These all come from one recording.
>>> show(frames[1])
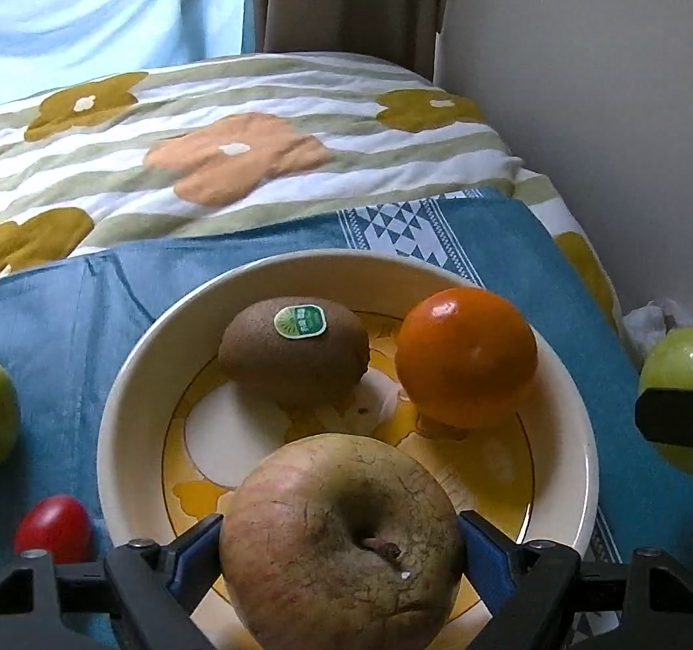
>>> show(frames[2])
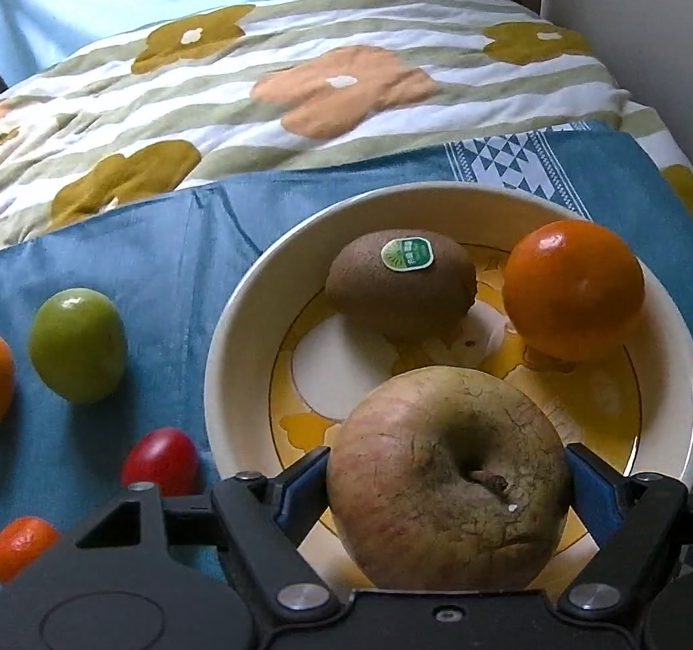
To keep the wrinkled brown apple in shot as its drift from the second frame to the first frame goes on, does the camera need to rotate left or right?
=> left
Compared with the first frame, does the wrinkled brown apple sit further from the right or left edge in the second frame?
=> left
